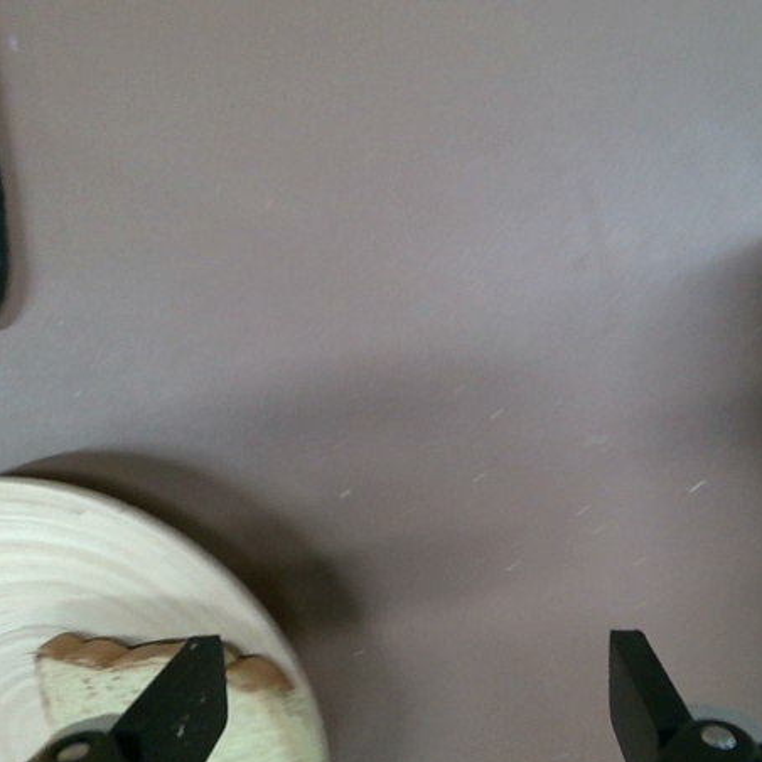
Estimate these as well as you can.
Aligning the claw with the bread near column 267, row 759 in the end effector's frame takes 3.1 inches left and 4.7 inches down.
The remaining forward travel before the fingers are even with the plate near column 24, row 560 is 6.3 inches.
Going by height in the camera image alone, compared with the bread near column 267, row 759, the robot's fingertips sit higher.
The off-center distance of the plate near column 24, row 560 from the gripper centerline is 8.2 inches left.
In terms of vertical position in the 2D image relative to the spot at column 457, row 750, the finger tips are further up.
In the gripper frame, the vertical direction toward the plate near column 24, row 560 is down.
